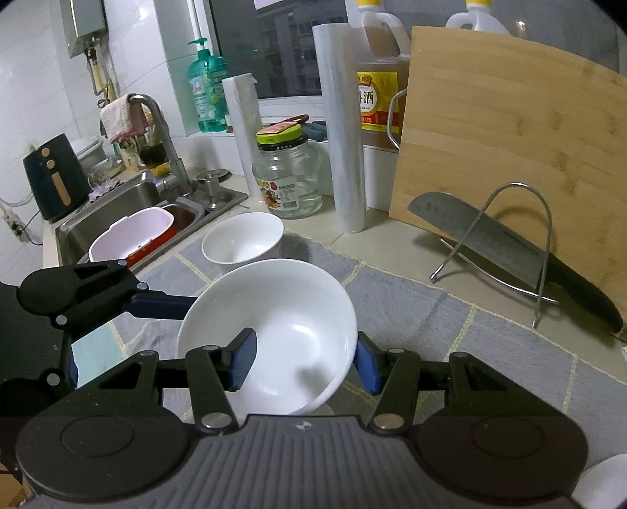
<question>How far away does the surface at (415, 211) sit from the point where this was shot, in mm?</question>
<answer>319 millimetres</answer>
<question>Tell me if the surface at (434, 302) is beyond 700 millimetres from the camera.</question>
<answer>Nope</answer>
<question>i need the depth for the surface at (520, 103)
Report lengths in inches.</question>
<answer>7.7 inches</answer>
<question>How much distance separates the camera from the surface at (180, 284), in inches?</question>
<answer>15.5 inches</answer>
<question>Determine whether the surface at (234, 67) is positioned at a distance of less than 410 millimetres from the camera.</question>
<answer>Nope</answer>
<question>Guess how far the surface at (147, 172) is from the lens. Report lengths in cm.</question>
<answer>90.8 centimetres</answer>
